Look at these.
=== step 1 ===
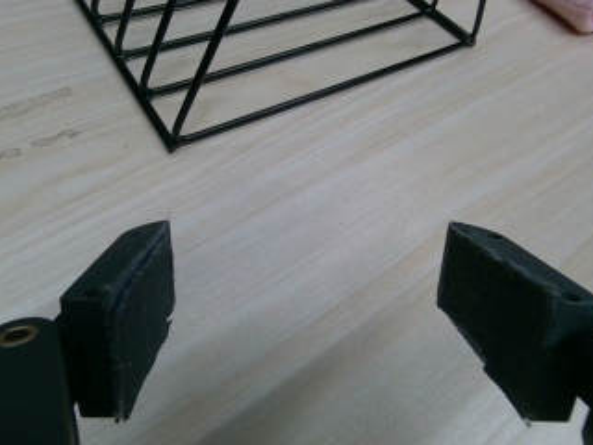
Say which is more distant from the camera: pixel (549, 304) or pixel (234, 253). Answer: pixel (234, 253)
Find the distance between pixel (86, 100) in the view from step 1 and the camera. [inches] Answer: 6.9
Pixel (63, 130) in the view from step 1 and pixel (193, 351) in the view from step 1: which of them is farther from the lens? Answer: pixel (63, 130) in the view from step 1
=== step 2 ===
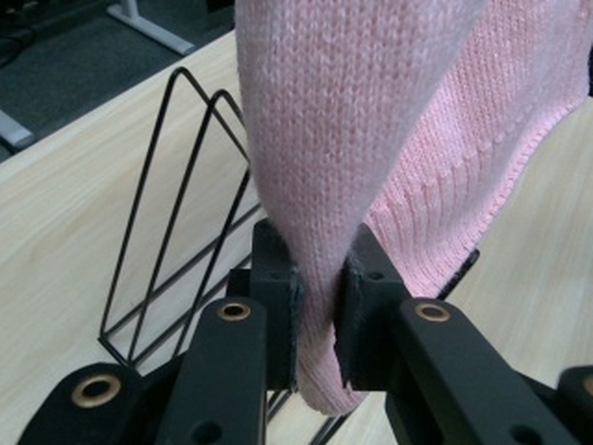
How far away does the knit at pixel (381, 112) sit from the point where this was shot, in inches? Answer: 2.8
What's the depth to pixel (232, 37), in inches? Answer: 21.4
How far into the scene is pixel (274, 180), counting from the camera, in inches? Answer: 3.2
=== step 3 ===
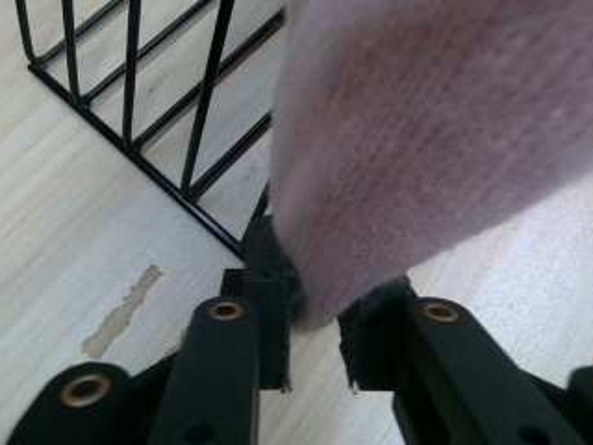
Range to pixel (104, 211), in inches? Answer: 6.1
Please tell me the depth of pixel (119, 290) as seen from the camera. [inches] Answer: 5.8
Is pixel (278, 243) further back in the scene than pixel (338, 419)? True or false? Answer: false
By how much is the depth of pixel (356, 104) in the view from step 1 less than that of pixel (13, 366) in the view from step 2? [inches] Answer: 2.5
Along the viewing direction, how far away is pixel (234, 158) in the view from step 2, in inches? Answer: 16.1
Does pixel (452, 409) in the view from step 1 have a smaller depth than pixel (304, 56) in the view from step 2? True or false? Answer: false
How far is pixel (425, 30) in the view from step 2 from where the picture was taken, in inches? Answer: 2.5
